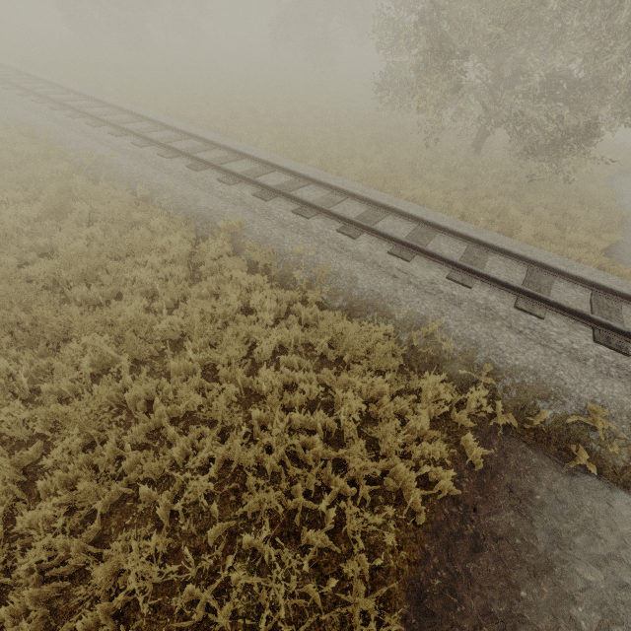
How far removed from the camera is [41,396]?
14.8 ft

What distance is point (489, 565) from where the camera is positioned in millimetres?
3688

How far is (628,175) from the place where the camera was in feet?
60.7

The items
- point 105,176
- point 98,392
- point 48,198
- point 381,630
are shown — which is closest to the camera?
point 381,630

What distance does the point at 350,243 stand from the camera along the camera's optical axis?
24.5 feet

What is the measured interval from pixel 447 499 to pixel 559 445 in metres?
2.20

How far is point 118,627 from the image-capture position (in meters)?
2.97

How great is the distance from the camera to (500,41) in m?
9.90

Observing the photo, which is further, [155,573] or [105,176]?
[105,176]

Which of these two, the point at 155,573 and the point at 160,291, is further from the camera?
the point at 160,291

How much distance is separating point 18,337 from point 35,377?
0.87 meters

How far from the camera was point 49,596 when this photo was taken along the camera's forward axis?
3035mm

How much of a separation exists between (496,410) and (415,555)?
2.64 m

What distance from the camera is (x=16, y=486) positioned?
3510 mm

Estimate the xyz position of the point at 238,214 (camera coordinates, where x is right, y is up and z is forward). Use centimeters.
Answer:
(-201, 262, 818)

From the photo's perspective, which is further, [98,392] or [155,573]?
[98,392]

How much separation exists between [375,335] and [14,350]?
558 cm

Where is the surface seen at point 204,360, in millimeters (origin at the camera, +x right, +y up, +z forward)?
(-1826, -739, 5195)

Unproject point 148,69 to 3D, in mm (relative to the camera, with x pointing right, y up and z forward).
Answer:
(-13217, 19456, 24953)

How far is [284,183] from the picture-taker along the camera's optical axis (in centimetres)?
952

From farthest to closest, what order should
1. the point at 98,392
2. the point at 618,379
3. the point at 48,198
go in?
the point at 48,198
the point at 618,379
the point at 98,392

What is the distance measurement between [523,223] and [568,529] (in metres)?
8.69
